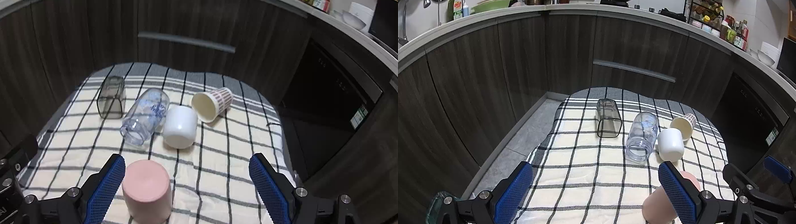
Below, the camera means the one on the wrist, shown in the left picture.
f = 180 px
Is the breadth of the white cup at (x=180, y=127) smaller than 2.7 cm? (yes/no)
no
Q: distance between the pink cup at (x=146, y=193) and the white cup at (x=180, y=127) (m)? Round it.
~0.16 m
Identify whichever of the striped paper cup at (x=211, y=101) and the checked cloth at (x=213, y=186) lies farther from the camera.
the striped paper cup
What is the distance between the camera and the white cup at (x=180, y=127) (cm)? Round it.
~32 cm
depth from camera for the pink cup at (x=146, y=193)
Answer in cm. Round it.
~18 cm
